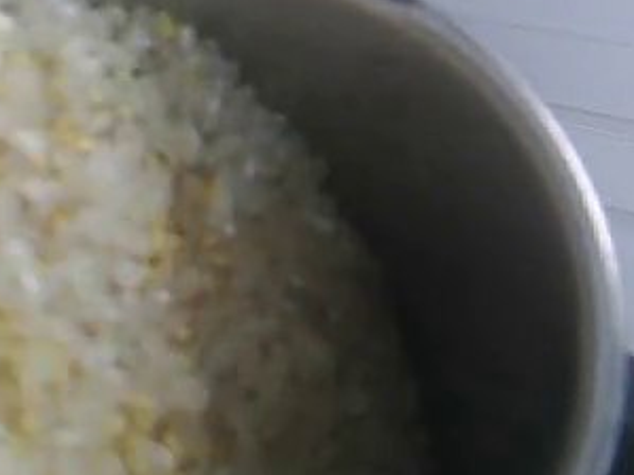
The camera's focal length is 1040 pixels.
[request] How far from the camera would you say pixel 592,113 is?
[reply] Looks like 949 millimetres.
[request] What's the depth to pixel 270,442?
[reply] The camera is 87 millimetres from pixel 270,442.
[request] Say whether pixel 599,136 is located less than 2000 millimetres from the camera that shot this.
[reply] Yes
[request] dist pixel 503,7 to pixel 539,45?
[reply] 47 millimetres
